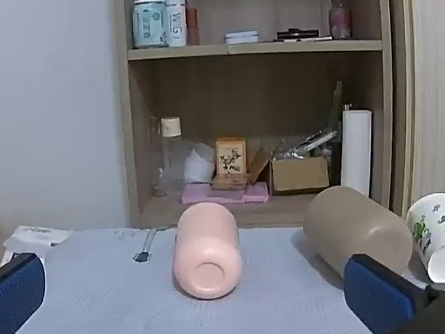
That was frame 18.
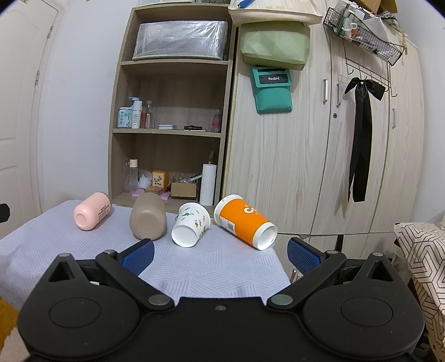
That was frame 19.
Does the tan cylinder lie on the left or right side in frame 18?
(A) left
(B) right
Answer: B
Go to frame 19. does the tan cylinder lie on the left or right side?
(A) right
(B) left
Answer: B
